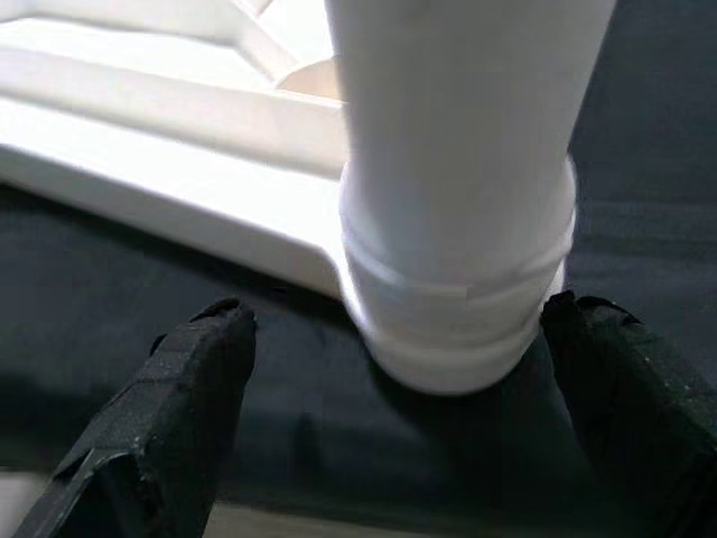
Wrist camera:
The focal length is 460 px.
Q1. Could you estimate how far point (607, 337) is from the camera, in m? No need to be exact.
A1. 0.08

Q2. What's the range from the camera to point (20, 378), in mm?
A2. 153

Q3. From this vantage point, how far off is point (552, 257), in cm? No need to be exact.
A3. 8

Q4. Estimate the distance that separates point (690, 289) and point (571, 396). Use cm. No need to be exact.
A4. 7

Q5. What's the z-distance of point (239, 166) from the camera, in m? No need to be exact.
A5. 0.16

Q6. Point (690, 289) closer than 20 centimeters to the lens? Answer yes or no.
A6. yes

